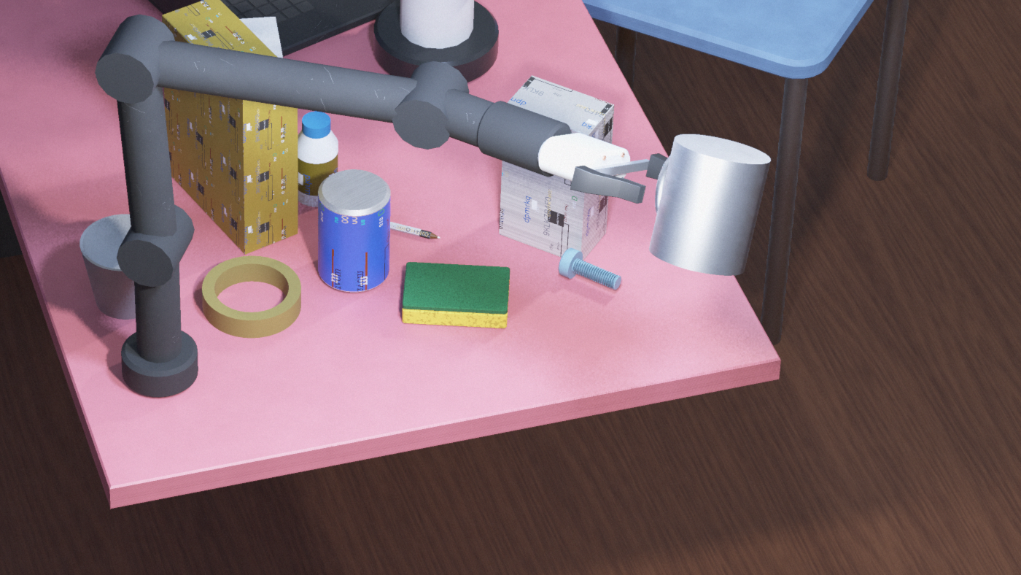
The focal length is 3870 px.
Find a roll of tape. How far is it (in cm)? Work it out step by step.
Location: (256, 319)
Endpoints: (202, 296), (300, 296)
Size in the image = 300 − 202 = 98 px
Actual size ≈ 10.0 cm
Depth = focal length × actual size / size in the image = 3870 × 10.0 / 98 = 394.9 cm
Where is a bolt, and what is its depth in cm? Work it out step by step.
Location: (585, 269)
Endpoints: (561, 259), (619, 284)
Size in the image = √((619 − 561)² + (284 − 259)²) = 63 px
Actual size ≈ 6.6 cm
Depth = focal length × actual size / size in the image = 3870 × 6.6 / 63 = 405.4 cm
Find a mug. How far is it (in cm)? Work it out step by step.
Location: (708, 204)
Endpoints: (690, 269), (721, 138)
Size in the image = √((721 − 690)² + (269 − 138)²) = 135 px
Actual size ≈ 12.7 cm
Depth = focal length × actual size / size in the image = 3870 × 12.7 / 135 = 364.1 cm
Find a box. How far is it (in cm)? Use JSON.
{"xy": [233, 140], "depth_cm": 395.2}
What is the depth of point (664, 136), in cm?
531.5
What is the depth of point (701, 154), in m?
3.481
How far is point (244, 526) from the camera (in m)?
4.708
